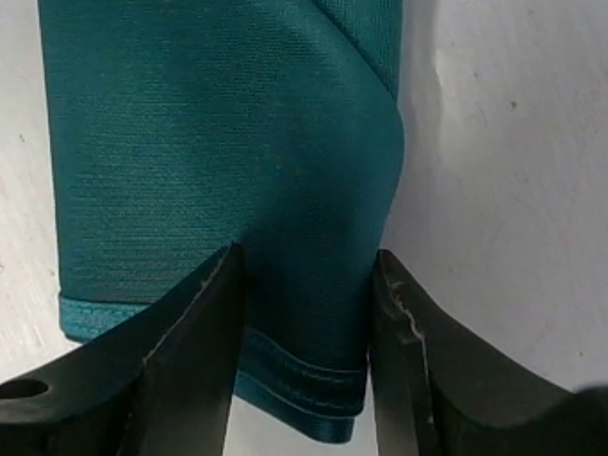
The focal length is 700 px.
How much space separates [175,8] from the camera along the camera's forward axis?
0.460 ft

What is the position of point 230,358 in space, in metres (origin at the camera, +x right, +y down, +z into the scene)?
(-0.013, 0.024, 0.131)

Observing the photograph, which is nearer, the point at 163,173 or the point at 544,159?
the point at 544,159

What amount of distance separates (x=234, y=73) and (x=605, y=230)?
0.079 m

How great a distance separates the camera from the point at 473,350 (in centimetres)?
9.0

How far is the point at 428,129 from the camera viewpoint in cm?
14.1

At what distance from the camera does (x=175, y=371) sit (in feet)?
0.293

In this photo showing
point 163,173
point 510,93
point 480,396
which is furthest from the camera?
point 163,173

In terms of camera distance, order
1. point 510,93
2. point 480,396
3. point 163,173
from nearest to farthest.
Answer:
point 480,396, point 510,93, point 163,173

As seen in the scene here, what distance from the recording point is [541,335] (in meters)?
0.143

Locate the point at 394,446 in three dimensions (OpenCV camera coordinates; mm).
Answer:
(12, 29, 93)

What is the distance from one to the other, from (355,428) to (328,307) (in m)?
0.038

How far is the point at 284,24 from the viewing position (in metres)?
0.132

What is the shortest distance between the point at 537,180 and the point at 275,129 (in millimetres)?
53

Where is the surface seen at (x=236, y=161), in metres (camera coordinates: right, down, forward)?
(-0.014, -0.014, 0.145)

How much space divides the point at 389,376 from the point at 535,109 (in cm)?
6.2

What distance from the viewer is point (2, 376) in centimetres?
21.1

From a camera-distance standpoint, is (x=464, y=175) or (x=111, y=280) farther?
(x=111, y=280)

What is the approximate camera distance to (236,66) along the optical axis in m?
0.138

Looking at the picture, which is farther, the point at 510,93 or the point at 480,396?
the point at 510,93

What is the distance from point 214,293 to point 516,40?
7.3 centimetres

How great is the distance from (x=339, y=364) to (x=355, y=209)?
0.111 ft

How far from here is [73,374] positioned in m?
0.082
